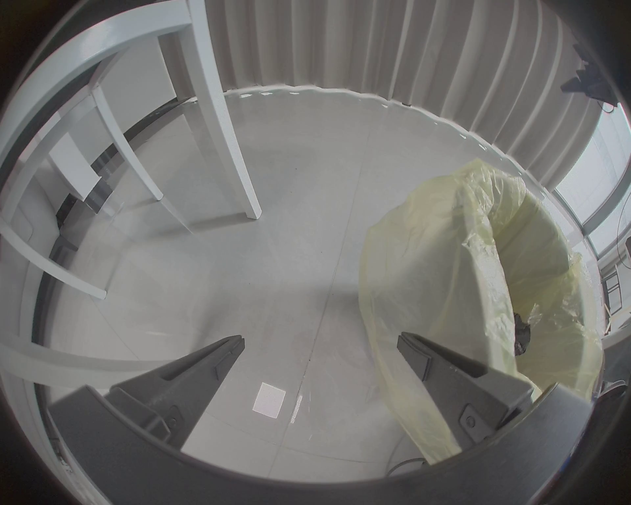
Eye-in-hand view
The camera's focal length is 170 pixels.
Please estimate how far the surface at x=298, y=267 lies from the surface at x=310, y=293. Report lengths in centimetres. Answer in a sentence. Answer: The vector from the surface at x=298, y=267 to the surface at x=310, y=293 has a length of 5.4 cm.
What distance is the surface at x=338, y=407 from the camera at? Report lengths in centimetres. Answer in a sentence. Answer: The estimated depth of the surface at x=338, y=407 from the camera is 21.4 cm.
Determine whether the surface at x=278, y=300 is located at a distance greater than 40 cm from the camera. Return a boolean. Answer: false
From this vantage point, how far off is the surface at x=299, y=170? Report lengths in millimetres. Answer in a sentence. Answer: The surface at x=299, y=170 lies at roughly 455 mm from the camera.
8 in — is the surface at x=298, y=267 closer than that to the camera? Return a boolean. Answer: false
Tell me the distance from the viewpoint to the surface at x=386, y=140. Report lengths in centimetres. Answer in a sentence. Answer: The surface at x=386, y=140 appears at a camera distance of 56.1 cm.
